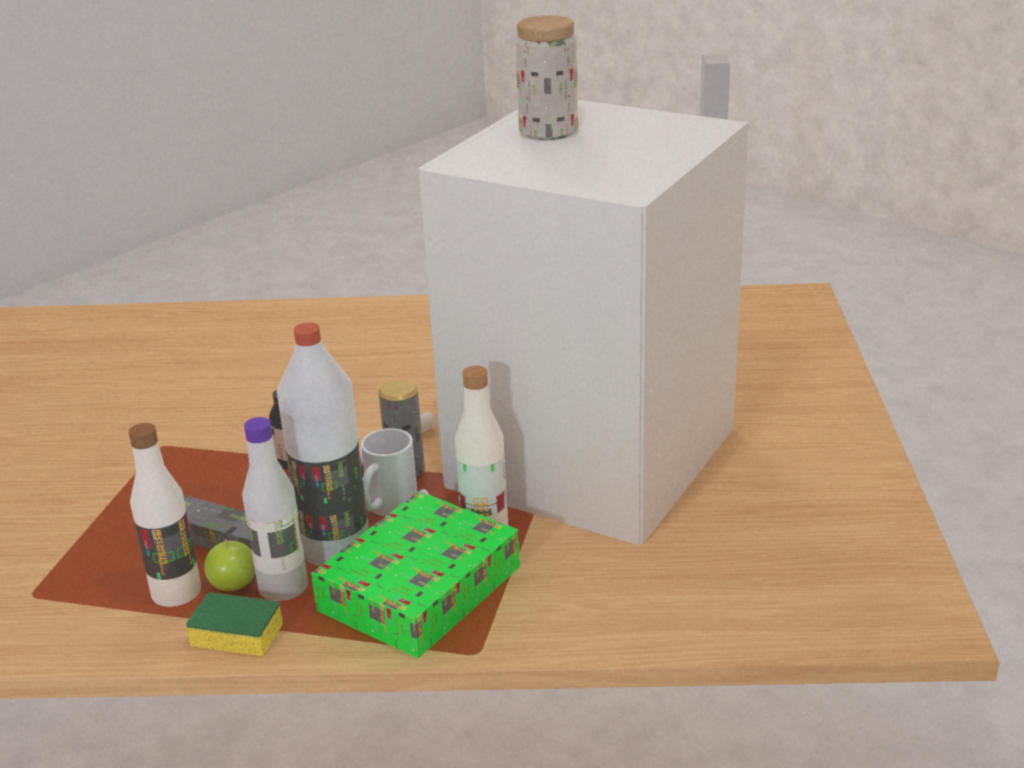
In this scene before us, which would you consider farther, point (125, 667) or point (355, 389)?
point (355, 389)

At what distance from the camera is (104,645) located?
1.514 metres

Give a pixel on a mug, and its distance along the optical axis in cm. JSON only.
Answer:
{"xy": [388, 470], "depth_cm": 167.8}

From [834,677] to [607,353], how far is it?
1.452 feet

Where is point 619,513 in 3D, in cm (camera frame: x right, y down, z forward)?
(13.4, 16.1, 162.9)

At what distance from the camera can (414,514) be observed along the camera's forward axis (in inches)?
63.61

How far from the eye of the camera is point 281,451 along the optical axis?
1809 mm

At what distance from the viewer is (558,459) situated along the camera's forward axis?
5.380ft

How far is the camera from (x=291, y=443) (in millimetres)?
1548

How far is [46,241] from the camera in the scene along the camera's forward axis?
4150mm

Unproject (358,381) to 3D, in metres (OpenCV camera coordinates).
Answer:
(-0.238, -0.004, 2.032)

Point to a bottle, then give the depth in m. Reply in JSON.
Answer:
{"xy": [322, 447], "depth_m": 1.538}

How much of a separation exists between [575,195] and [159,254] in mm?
3161

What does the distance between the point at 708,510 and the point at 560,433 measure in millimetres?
233

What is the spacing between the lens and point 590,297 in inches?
59.12

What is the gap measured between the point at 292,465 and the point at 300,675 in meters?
0.254

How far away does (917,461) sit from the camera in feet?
10.154

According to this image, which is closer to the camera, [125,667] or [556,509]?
[125,667]

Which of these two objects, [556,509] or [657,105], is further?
[657,105]
